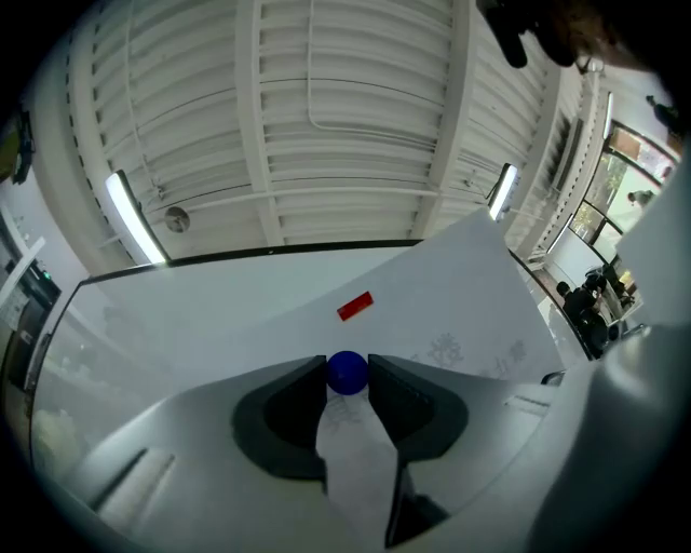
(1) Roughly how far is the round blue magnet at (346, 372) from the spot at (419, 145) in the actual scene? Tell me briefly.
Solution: About 1.690 meters apart.
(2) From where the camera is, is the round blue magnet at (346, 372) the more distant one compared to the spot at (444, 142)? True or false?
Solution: False
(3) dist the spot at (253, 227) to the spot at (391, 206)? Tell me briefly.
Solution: Roughly 1.342 meters.
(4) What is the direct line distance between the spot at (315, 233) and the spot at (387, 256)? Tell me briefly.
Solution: Best guess: 1.442 meters.
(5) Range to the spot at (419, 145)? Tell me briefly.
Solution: I'd estimate 1.113 meters.
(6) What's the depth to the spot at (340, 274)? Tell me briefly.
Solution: Close to 0.214 meters.
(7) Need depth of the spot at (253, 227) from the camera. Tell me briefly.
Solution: Estimated at 1.367 meters.
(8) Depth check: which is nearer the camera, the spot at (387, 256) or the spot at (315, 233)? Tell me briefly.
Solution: The nearer one is the spot at (387, 256).
